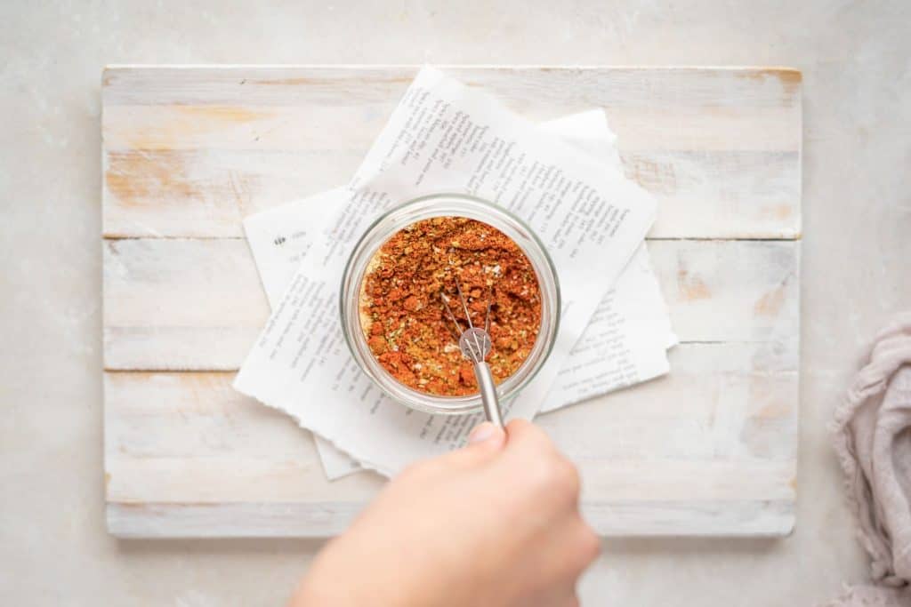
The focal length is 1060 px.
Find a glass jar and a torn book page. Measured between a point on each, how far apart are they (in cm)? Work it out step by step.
Glass jar: at (448, 211), depth ≈ 45.5 cm
Torn book page: at (594, 354), depth ≈ 47.7 cm
Gap across the image ≈ 9.1 cm
Depth gap = 47.7 - 45.5 = 2.2 cm
Straight-line distance = √(gap across the image² + depth gap²) = √(9.1² + 2.2²) = 9.4 cm
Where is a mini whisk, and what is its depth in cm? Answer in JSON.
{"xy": [477, 354], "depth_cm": 43.1}
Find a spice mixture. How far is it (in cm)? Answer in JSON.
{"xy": [424, 315], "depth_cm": 45.0}
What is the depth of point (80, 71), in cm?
49.3
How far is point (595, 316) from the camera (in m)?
0.47
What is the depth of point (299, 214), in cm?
47.3
